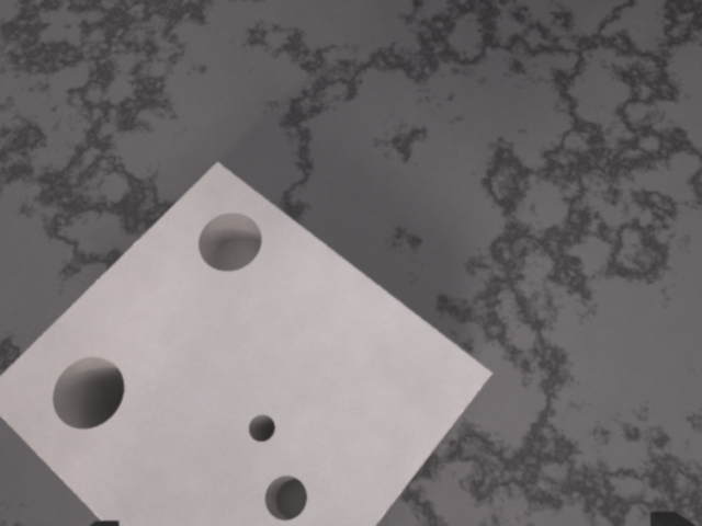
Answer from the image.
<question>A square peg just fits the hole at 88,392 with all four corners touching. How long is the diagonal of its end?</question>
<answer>~2.3 cm</answer>
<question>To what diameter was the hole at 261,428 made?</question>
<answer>~0.8 cm</answer>
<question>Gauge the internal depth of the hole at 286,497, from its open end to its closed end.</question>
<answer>~2.3 cm</answer>
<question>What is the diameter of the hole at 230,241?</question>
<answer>~2.2 cm</answer>
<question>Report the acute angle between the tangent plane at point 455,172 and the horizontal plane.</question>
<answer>~0 deg</answer>
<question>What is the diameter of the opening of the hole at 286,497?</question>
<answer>~1.3 cm</answer>
